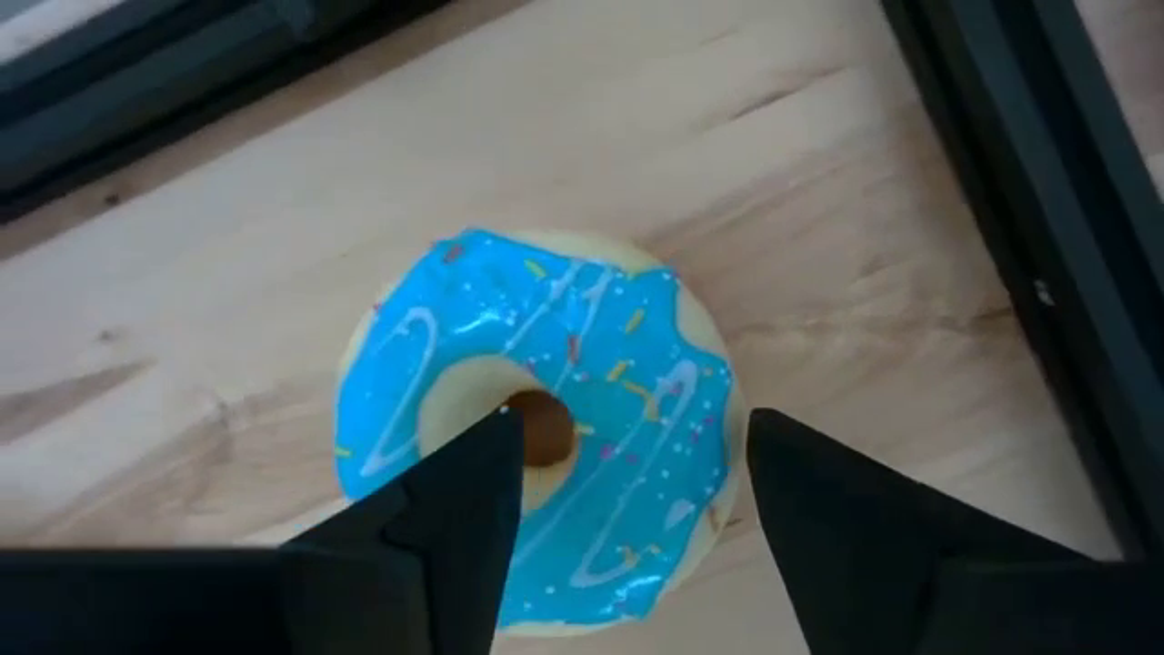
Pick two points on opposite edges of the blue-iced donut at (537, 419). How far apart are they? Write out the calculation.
True size ~ 7.8 cm
Edge pixels: (397, 287), (705, 551)
Size in the image = sqrt((705 - 397)**2 + (551 - 287)**2) = 406 px
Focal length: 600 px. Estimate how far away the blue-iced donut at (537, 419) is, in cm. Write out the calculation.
Depth = focal length * true size / size in the image = 600 * 7.8 / 406 = 11.5 cm
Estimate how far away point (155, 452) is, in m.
0.152
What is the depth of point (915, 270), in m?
0.136
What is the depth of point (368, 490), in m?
0.114
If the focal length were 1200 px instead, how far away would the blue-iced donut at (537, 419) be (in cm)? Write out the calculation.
Depth = focal length * true size / size in the image = 1200 * 7.8 / 406 = 23.1 cm
